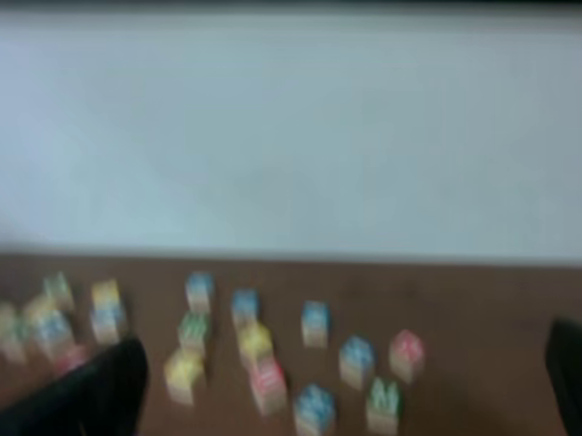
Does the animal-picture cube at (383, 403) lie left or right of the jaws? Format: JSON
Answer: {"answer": "right"}
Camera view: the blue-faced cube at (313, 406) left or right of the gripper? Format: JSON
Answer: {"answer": "left"}
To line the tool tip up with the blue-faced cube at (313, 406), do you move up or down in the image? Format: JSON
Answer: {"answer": "down"}
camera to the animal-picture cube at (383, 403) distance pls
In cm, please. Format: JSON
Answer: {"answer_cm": 39.3}
